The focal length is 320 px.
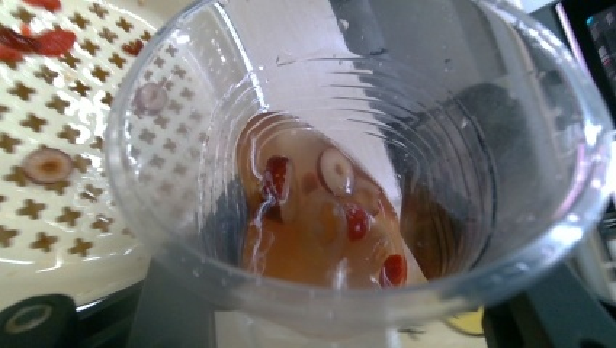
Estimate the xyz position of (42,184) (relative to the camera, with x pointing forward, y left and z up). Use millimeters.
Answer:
(202, 171, -7)

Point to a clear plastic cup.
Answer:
(349,180)

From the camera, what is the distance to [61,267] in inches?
7.75

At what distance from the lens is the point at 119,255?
21.8cm

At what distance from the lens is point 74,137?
0.728ft

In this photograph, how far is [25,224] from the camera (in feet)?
0.627

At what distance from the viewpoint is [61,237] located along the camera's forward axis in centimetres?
20.1

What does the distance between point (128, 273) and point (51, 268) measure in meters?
0.043

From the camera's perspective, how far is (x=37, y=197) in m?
0.199

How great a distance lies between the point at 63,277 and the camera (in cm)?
19.6

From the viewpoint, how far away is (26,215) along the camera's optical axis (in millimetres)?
193

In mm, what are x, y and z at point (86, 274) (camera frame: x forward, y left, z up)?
(204, 144, -66)

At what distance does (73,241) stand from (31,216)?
27mm

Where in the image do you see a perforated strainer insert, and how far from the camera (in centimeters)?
[66, 145], 21.7 centimeters
